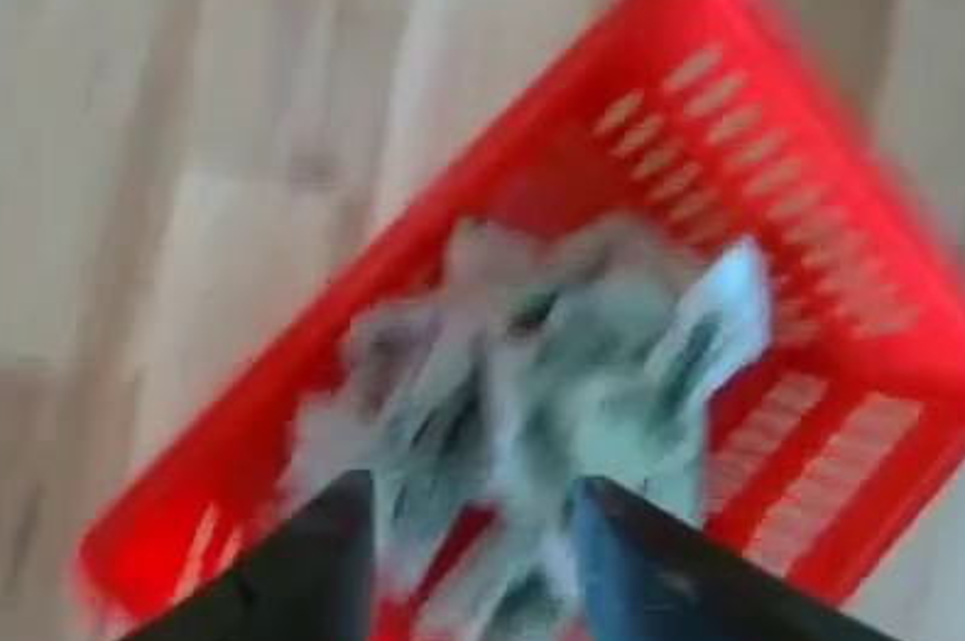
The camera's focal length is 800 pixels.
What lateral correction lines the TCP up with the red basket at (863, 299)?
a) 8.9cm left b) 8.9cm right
b
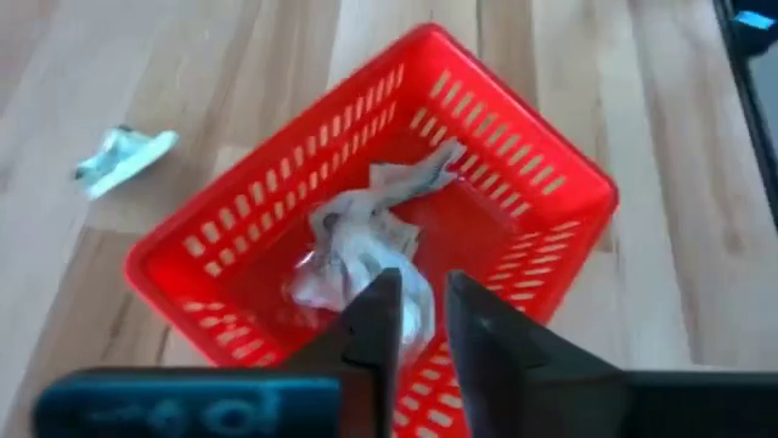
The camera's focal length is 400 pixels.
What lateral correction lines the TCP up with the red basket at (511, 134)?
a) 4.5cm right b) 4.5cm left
a
